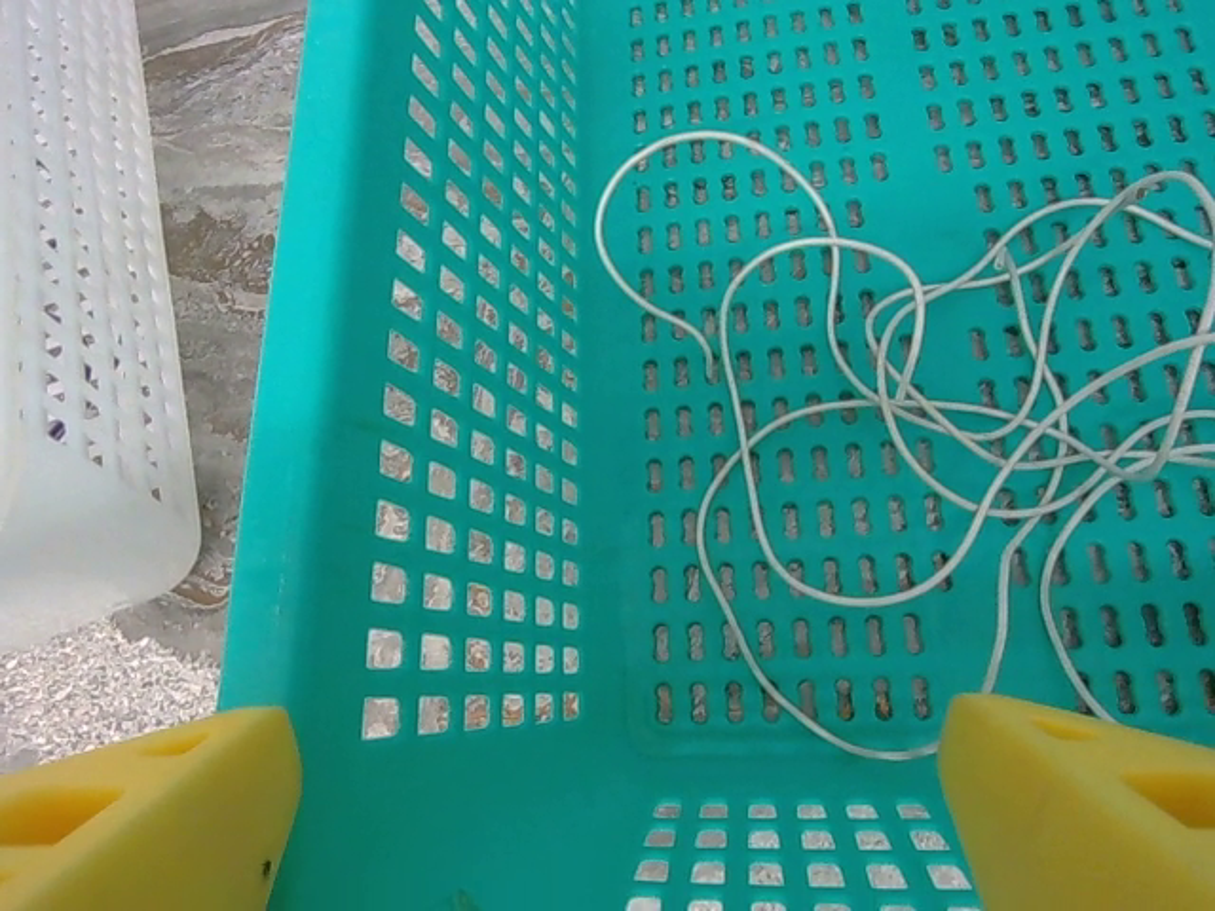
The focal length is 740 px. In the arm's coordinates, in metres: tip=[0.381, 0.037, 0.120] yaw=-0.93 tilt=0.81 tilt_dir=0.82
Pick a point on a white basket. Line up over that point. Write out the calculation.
White basket: at (99, 507)
Where the gripper would land: (692, 729)
Gap right in the image ≈ -0.129 m
Gap up in the image ≈ 0.051 m
Image right, in the arm's axes = (cos(yaw), sin(yaw)) = (cos(-0.93), sin(-0.93)) = (0.598, -0.802)
Image up, in the arm's axes = (-sin(yaw), cos(yaw)) = (0.802, 0.598)
Move = gap right × image right + gap up × image up = -0.129 × (0.598, -0.802) + 0.051 × (0.802, 0.598) = (-0.036, 0.134) m
Target = tip + move = (0.381, 0.037) + (-0.036, 0.134) = (0.345, 0.171) m
Distance to move = √((-0.036)² + 0.134²) = 0.139 m
Lined up already (within 0.02 m)? 0.139 ≥ 0.02, so no
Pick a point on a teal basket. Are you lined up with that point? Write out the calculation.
Teal basket: at (479, 617)
Where the gripper would land: (692, 729)
Gap right in the image ≈ -0.035 m
Gap up in the image ≈ 0.022 m
Image right, in the arm's axes = (cos(yaw), sin(yaw)) = (cos(-0.93), sin(-0.93)) = (0.598, -0.802)
Image up, in the arm's axes = (-sin(yaw), cos(yaw)) = (0.802, 0.598)
Move = gap right × image right + gap up × image up = -0.035 × (0.598, -0.802) + 0.022 × (0.802, 0.598) = (-0.003, 0.041) m
Target = tip + move = (0.381, 0.037) + (-0.003, 0.041) = (0.378, 0.078) m
Distance to move = √((-0.003)² + 0.041²) = 0.041 m
Lined up (within 0.02 m)? 0.041 ≥ 0.02, so no
